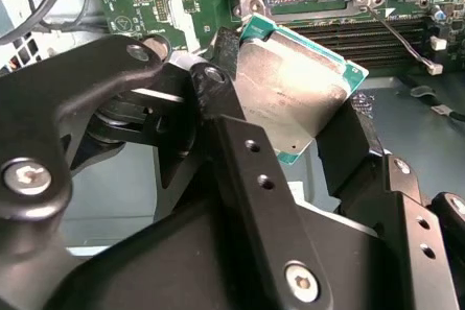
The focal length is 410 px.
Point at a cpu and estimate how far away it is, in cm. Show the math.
Pixel: (292, 91)
Endpoints: (239, 43), (328, 119)
Span in pixels = sqrt((328 - 239)^2 + (119 - 43)^2) = 117 px
Real span ≈ 4.2 cm
Depth = focal length * real span / span in pixels = 410 * 4.2 / 117 = 14.7 cm
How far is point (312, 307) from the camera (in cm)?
6.0
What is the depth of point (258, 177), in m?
0.080
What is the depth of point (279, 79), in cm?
14.2
